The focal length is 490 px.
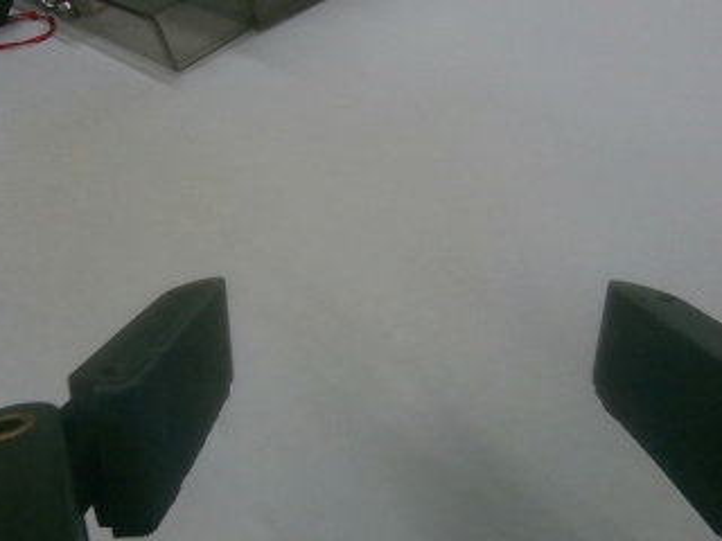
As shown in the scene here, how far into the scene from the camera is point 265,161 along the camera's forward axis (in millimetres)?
241

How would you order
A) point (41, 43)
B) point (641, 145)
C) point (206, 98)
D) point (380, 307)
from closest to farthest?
1. point (380, 307)
2. point (641, 145)
3. point (206, 98)
4. point (41, 43)

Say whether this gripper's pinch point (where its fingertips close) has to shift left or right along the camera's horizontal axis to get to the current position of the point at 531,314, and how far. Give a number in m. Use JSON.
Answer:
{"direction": "right", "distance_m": 0.051}

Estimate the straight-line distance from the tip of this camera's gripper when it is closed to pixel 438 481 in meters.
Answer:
0.07

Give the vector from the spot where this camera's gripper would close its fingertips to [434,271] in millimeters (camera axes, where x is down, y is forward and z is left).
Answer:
(-6, 79, -18)

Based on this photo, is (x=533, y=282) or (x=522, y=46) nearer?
(x=533, y=282)

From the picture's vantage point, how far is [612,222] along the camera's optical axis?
0.655 ft

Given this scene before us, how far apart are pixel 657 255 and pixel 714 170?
0.06 metres

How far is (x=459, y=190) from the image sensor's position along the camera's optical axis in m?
0.22

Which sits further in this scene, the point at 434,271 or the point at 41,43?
the point at 41,43

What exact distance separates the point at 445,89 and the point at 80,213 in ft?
0.64

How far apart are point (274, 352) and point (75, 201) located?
137mm

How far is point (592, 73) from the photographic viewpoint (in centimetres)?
26.7

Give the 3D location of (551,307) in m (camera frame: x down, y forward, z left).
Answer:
(0.014, 0.177, -0.069)

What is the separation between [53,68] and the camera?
31.8 cm

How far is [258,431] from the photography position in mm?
158

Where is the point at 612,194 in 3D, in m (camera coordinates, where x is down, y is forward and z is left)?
(-0.033, 0.209, -0.109)

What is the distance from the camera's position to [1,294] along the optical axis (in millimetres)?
203

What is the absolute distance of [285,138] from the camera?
25.1 cm

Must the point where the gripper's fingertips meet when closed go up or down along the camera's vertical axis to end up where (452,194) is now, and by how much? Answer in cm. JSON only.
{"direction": "up", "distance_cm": 4.0}

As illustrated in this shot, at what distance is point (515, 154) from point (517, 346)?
103mm

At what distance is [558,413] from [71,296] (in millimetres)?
188

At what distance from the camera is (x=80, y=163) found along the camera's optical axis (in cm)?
25.4

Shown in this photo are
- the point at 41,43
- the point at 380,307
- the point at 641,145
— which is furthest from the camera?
the point at 41,43

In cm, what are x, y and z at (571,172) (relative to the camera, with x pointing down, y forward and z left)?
(-4.4, 22.0, -9.6)

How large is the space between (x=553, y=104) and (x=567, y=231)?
89 mm

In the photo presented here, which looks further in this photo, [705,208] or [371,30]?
[371,30]
